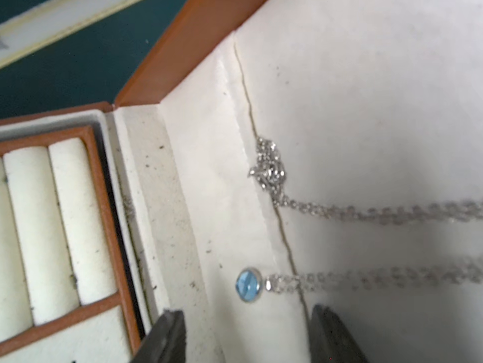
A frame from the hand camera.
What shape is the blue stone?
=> Round or oval
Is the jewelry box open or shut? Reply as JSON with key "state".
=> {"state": "open"}
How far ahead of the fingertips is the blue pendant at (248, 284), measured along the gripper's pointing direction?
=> Still 2 cm.
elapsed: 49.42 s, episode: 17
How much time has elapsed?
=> 49.42 s
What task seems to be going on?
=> Handling a necklace at a jewelry box
